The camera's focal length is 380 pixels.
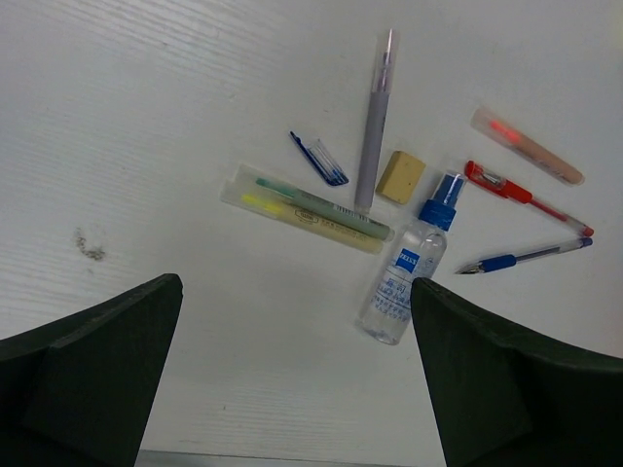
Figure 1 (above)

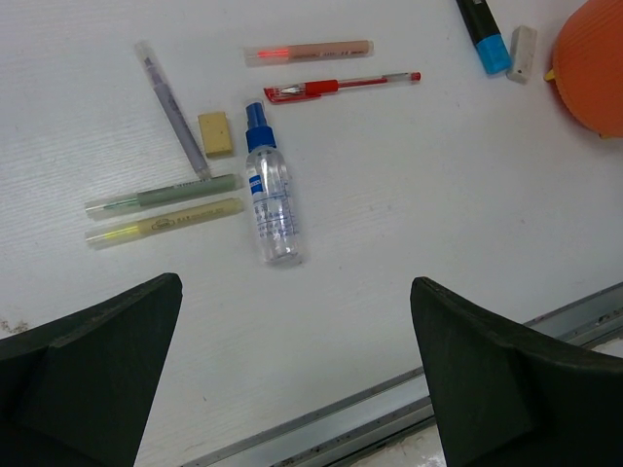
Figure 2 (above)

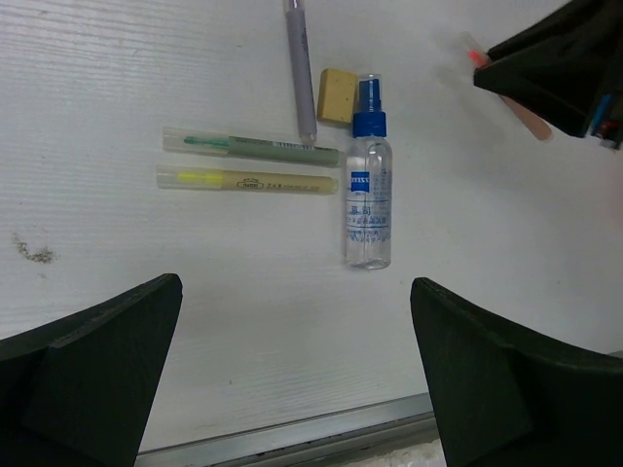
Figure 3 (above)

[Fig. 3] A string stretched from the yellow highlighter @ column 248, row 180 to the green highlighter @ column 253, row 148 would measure 0.020 m.
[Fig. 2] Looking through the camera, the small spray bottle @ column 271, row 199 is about 0.291 m away.
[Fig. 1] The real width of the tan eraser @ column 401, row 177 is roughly 0.024 m.
